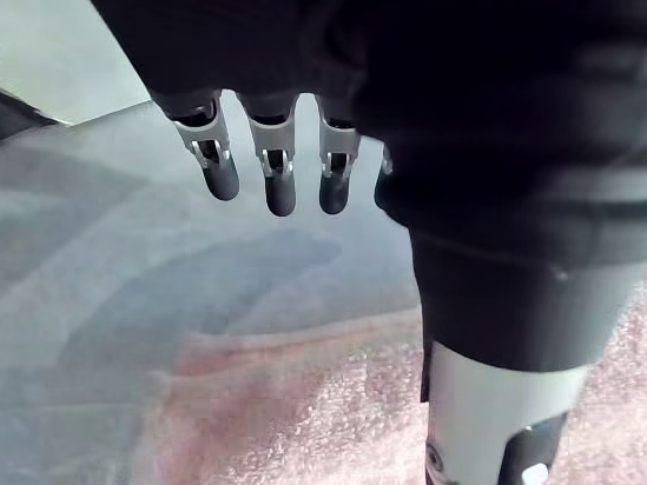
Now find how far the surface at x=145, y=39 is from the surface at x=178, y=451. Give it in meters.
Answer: 0.220 m.
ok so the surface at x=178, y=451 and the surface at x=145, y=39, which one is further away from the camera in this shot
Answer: The surface at x=178, y=451.
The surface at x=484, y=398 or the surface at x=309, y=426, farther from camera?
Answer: The surface at x=309, y=426.
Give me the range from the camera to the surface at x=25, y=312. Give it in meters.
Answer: 0.232 m.
